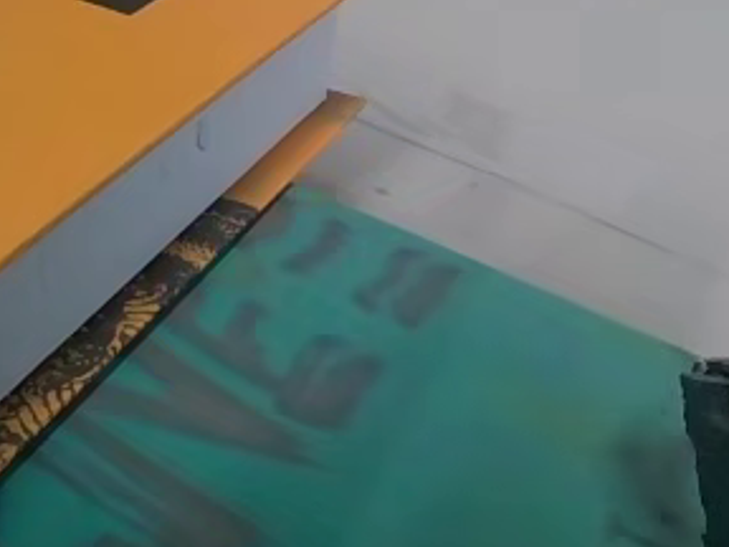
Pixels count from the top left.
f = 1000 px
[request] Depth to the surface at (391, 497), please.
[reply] About 0.111 m.
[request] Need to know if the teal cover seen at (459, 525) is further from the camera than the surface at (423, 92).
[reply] No.
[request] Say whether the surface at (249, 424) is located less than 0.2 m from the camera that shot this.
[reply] Yes.
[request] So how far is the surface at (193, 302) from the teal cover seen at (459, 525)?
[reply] About 0.045 m.
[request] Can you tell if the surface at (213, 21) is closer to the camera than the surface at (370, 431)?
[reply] No.
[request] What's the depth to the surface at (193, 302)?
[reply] About 0.130 m.
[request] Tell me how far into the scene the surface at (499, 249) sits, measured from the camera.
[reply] About 0.184 m.
